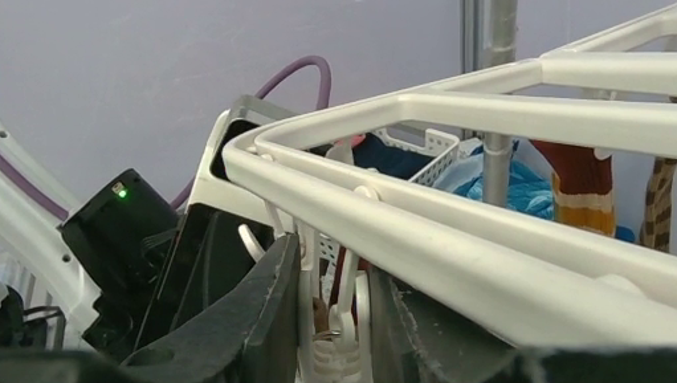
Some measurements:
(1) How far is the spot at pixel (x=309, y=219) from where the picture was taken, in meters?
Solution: about 0.14m
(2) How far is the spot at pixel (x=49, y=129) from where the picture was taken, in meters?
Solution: about 0.84m
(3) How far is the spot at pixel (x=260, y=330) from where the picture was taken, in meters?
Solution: about 0.08m
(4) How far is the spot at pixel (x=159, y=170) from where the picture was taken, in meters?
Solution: about 0.93m
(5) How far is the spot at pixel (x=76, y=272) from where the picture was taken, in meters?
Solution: about 0.38m
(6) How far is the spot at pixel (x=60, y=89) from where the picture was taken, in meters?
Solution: about 0.82m
